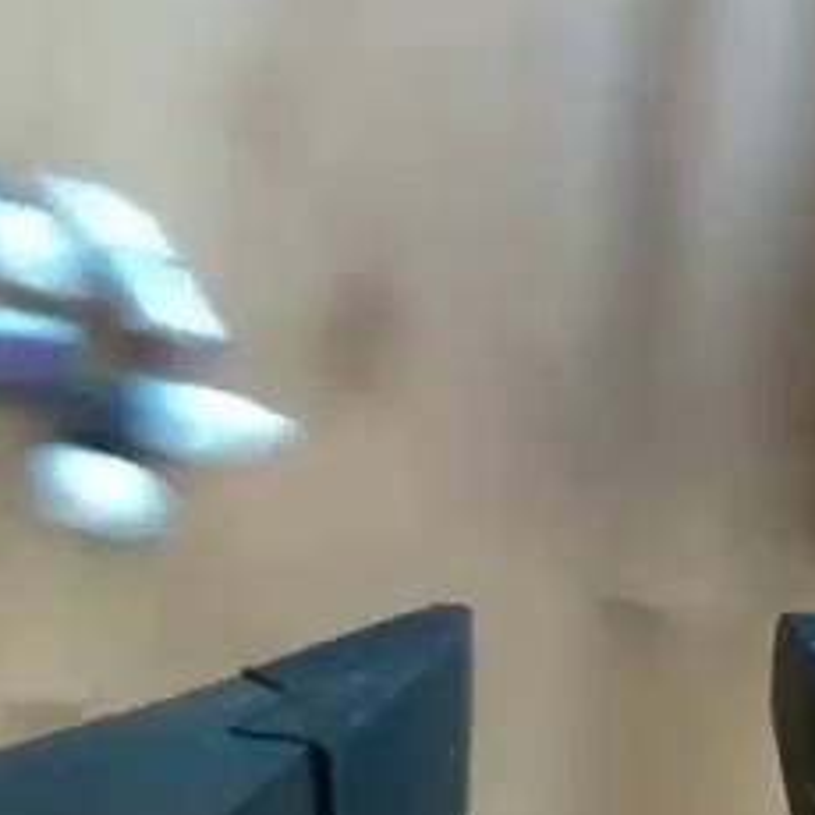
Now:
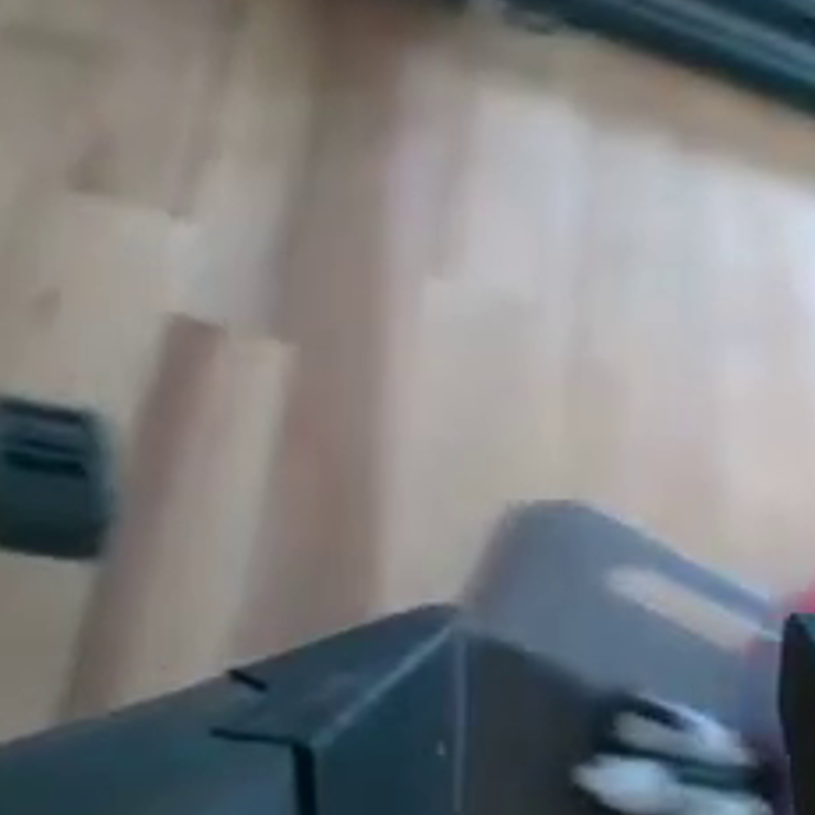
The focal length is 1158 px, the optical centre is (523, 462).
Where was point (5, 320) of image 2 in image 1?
out of view
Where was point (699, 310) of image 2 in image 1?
out of view
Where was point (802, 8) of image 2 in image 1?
out of view
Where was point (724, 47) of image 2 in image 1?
out of view
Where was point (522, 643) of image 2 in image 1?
out of view
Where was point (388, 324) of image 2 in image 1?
out of view
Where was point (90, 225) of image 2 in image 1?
out of view
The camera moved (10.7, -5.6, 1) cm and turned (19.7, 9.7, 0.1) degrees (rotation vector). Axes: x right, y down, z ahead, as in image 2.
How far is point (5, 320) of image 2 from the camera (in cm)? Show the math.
In image 1: out of view, so can't triangulate
Estimated depth ≈ 37.3 cm
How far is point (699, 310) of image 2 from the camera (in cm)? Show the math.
In image 1: out of view, so can't triangulate
Estimated depth ≈ 49.3 cm
